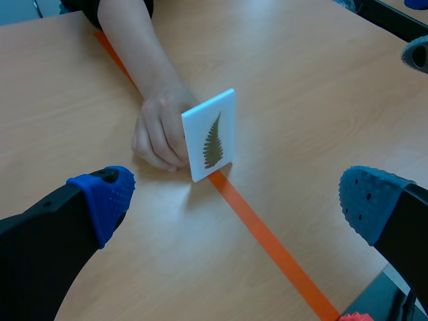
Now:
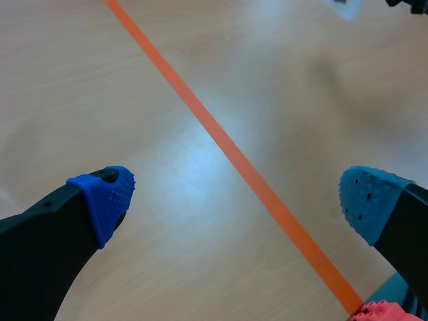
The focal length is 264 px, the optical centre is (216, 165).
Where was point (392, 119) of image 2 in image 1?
[365, 138]
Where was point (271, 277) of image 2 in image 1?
[252, 294]
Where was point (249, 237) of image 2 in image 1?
[232, 256]
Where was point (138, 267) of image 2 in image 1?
[127, 290]
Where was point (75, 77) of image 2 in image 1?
[67, 108]
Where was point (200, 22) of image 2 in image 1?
[185, 51]
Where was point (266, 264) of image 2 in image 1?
[248, 282]
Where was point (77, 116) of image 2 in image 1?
[69, 146]
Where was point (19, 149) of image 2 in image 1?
[13, 180]
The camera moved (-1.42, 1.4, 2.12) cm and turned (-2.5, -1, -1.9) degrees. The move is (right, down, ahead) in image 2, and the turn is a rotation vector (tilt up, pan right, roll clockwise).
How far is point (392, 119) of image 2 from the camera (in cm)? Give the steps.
Match in image 1: (365, 138)
Lens distortion: small
With the camera's turn undone = (365, 138) rotated by (2.5, 1, 1.9) degrees = (373, 131)
Parallax in x = 373 - 392 = -19 px
Pixels from centre = 373 - 216 = 157 px
Depth = (focal length * move right - pixels from centre * move ahead) / parallax = (264 * (-1.42) - 157 * 2.12) / (-19) = (-374.88 - 332.84) / (-19) = -707.72 / (-19) = 37.2 cm
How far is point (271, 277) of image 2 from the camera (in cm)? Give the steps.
Match in image 1: (252, 294)
Lens distortion: small
With the camera's turn undone = (252, 294) rotated by (2.5, 1, 1.9) degrees = (252, 281)
Parallax in x = 252 - 271 = -19 px
Pixels from centre = 252 - 216 = 36 px
Depth = (focal length * move right - pixels from centre * move ahead) / parallax = (264 * (-1.42) - 36 * 2.12) / (-19) = (-374.88 - 76.32) / (-19) = -451.2 / (-19) = 23.7 cm
